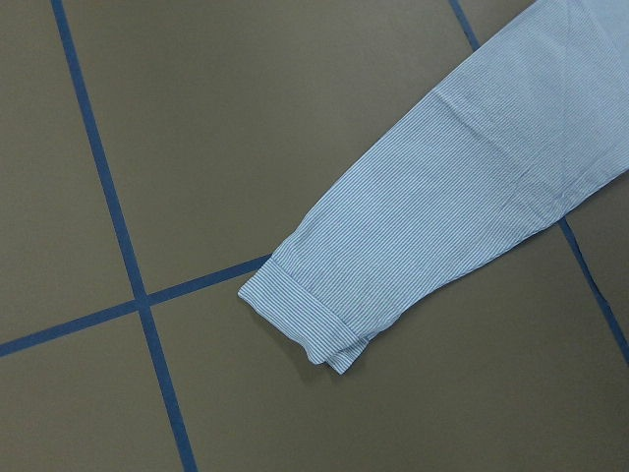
* **depth order the spot at (x=212, y=434) vs the spot at (x=540, y=235) - farther:** The spot at (x=540, y=235).
* **the spot at (x=541, y=34) depth:** 50 cm.
* **spatial distance the spot at (x=190, y=59) to the spot at (x=212, y=434):** 35 cm.
* **point-to-point distance the spot at (x=564, y=157)–the spot at (x=109, y=217):** 44 cm.
* **lens-to-spot at (x=109, y=217) distance:** 41 cm.
* **distance the spot at (x=540, y=235) to the spot at (x=514, y=223):** 3 cm.
* **estimated depth of the spot at (x=514, y=223):** 44 cm.
* **distance camera to the spot at (x=564, y=157):** 46 cm.
